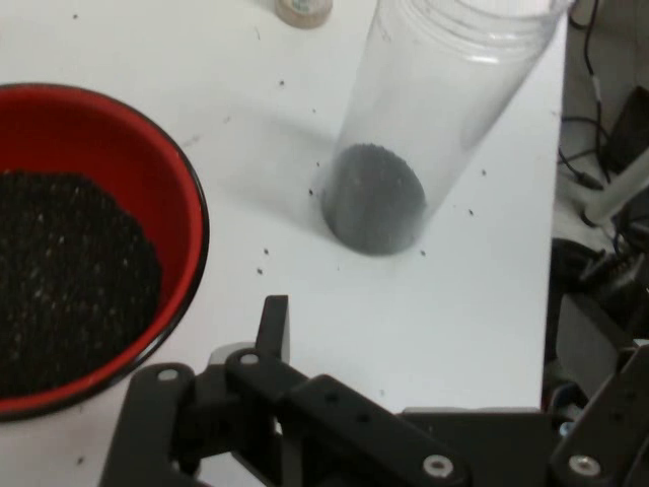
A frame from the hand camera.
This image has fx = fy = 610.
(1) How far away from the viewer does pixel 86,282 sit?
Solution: roughly 286 mm
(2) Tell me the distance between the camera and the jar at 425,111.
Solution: roughly 237 mm
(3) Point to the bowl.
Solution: 189,207
